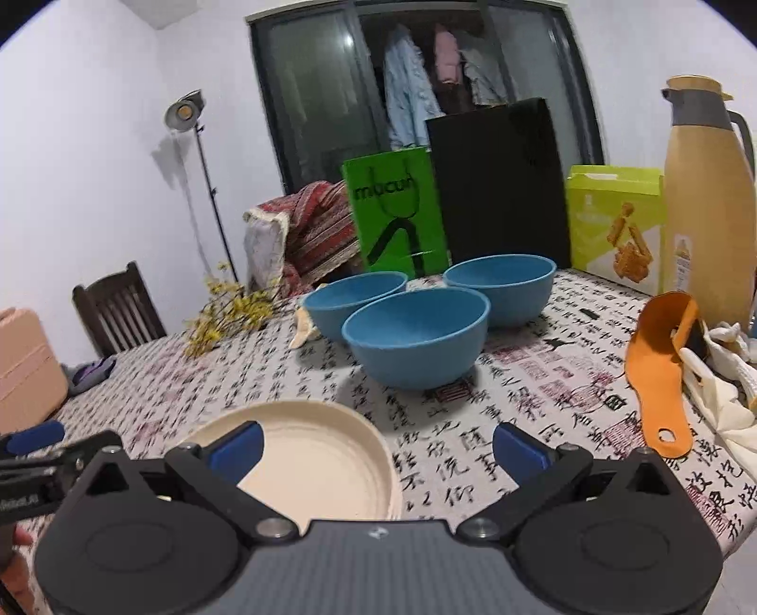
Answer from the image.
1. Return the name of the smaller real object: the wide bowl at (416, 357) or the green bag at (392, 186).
The wide bowl.
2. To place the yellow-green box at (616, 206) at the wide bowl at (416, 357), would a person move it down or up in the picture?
Down.
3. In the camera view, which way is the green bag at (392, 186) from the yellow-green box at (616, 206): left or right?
Left.
